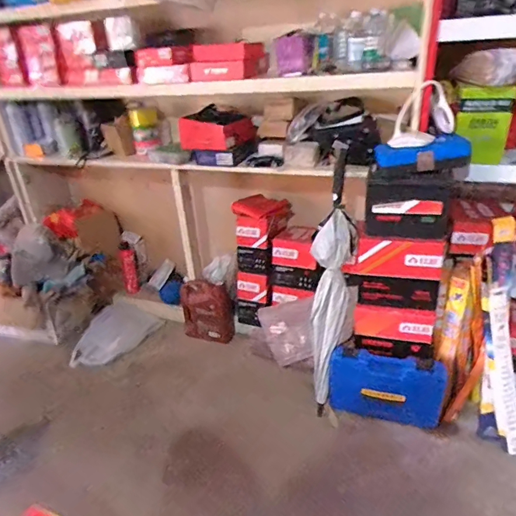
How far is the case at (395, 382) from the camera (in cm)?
144.4
